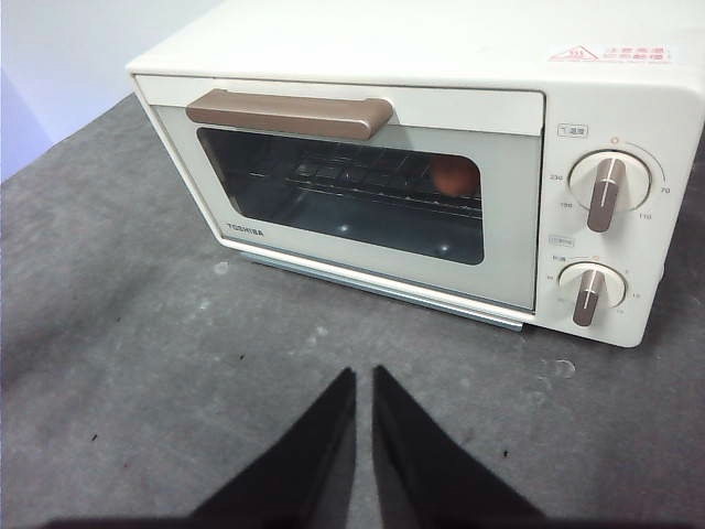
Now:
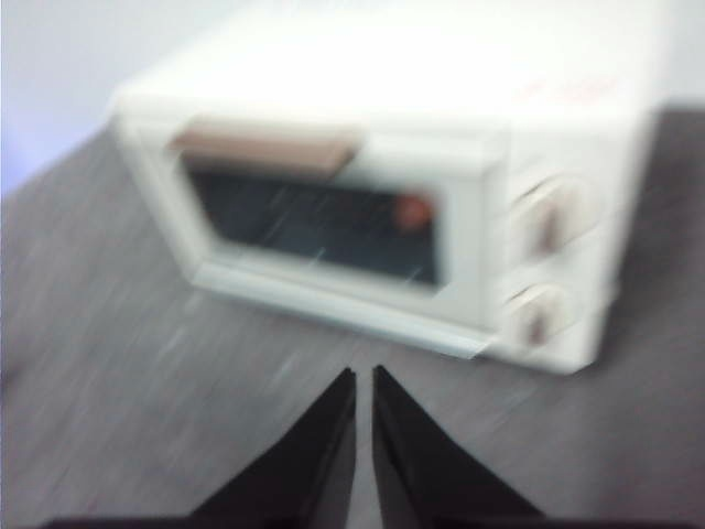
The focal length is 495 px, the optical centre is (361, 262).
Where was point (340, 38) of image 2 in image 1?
out of view
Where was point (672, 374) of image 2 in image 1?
out of view
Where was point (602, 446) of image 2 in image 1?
[648, 434]
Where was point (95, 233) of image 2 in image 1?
[120, 200]
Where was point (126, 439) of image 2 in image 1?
[153, 409]
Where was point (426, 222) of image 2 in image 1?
[467, 192]
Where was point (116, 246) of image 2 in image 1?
[141, 214]
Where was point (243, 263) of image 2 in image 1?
[271, 234]
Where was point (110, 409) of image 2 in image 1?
[137, 378]
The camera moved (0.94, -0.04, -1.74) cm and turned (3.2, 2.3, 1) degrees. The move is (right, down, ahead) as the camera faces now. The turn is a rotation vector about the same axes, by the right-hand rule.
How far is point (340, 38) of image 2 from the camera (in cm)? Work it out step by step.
Same point in image 1: out of view, so can't triangulate
Depth ≈ 37.2 cm
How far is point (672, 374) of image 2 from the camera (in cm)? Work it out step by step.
Same point in image 1: out of view, so can't triangulate
Depth ≈ 35.0 cm
